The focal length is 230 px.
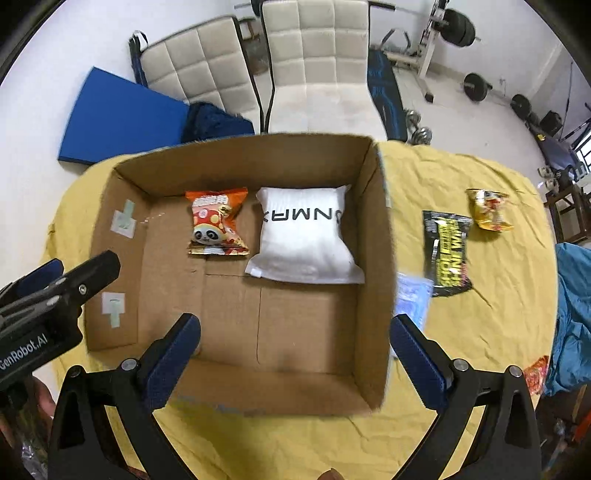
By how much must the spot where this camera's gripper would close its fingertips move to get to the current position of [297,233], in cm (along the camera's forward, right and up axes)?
(10.7, 0.3, 5.3)

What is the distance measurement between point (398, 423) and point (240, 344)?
25.4 cm

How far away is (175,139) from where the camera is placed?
0.672 meters

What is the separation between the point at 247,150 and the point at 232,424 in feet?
1.184

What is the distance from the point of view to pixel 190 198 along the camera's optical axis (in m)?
0.285

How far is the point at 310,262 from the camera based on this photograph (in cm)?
23.9

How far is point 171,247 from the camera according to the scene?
0.309m

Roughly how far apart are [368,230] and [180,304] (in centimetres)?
26.7

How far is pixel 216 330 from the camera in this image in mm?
278

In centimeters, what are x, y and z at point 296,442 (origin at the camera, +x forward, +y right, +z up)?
(23.3, 0.4, -27.0)

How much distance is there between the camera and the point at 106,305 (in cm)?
23.3

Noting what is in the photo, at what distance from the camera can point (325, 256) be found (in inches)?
9.20

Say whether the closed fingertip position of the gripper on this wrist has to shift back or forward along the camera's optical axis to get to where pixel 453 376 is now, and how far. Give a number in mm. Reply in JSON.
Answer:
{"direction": "back", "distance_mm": 73}

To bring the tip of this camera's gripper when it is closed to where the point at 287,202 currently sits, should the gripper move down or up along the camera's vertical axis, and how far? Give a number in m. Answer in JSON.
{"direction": "up", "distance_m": 0.088}

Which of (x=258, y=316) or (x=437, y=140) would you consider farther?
(x=437, y=140)

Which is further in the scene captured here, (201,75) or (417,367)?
(201,75)

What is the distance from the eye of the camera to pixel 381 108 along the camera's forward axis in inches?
42.87

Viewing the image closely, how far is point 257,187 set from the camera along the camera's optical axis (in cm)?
30.6

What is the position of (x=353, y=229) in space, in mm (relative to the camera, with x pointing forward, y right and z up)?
(285, 77, 26)

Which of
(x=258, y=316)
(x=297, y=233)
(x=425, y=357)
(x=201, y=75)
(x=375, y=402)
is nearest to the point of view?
(x=425, y=357)

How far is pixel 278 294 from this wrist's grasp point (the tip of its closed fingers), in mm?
156

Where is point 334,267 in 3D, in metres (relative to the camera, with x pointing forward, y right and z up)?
(0.237, 0.044, -0.018)

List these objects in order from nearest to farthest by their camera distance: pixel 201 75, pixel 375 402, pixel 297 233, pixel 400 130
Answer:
pixel 375 402 → pixel 297 233 → pixel 201 75 → pixel 400 130

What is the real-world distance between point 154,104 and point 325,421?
963 millimetres

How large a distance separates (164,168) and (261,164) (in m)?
0.135

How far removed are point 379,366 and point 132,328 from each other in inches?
13.60

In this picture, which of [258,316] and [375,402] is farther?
[258,316]
